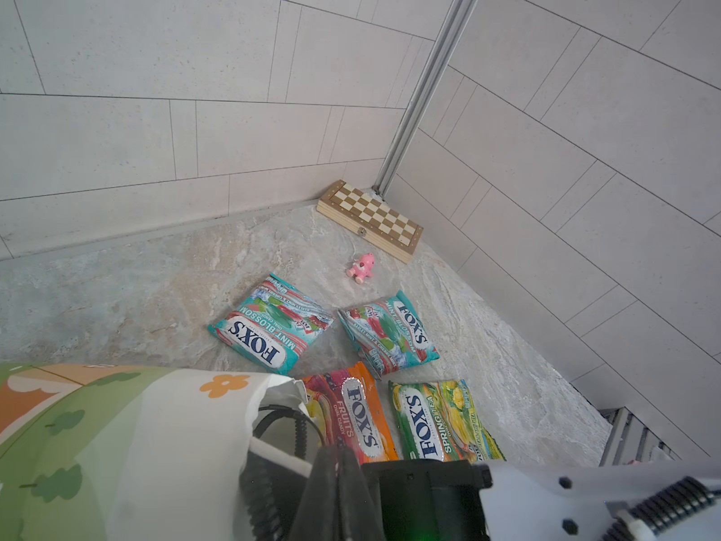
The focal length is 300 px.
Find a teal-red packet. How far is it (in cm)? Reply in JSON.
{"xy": [271, 323], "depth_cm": 45.8}
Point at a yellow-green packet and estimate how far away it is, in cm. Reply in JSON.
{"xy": [436, 422], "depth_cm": 44.6}
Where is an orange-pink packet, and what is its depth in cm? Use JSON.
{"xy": [352, 411], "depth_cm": 43.5}
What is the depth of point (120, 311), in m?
0.420
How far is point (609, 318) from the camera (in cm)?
59.2
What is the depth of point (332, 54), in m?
0.535
